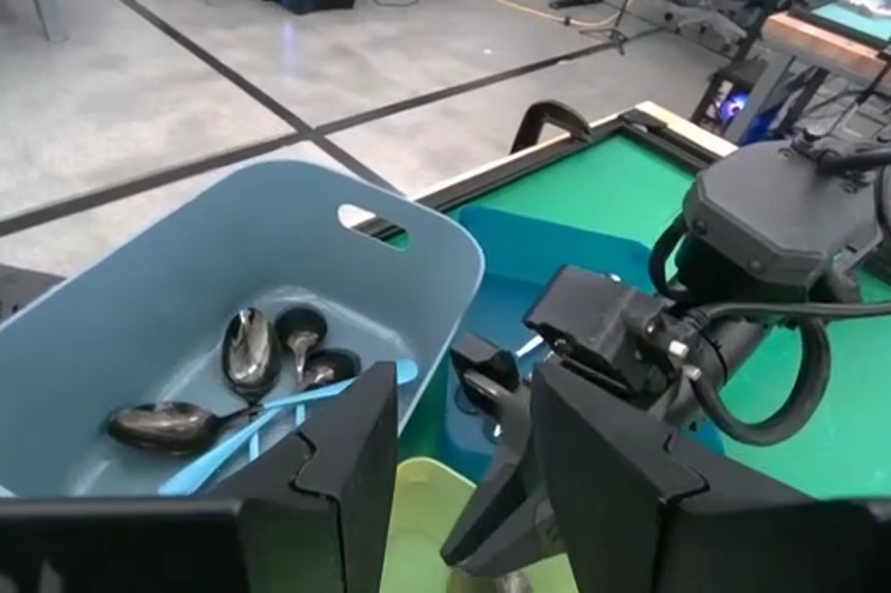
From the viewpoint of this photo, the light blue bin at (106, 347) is 31.3 cm away.
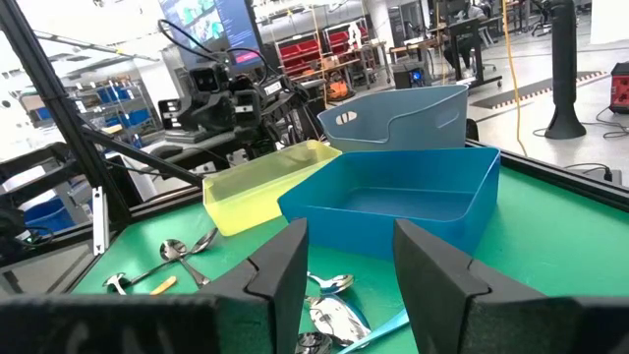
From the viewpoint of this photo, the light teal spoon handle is 29.1 cm away.
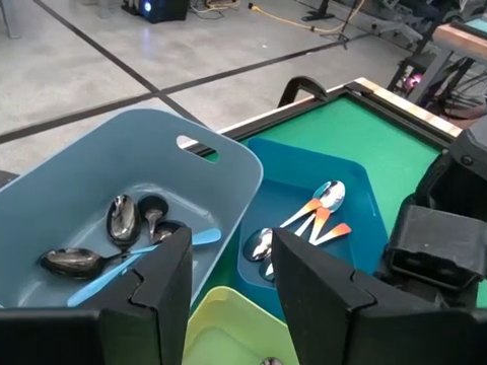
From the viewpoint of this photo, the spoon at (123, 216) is 39.4 cm away.
